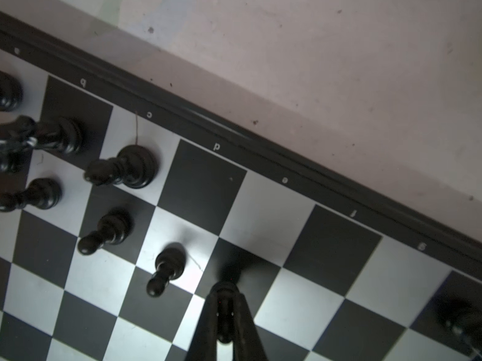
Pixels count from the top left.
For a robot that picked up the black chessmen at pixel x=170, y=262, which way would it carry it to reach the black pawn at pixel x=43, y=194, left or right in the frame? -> left
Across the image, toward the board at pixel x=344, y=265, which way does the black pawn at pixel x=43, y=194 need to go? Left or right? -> right
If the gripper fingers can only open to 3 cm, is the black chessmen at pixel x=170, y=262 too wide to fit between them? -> no
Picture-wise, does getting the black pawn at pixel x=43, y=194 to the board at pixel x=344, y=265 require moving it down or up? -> down
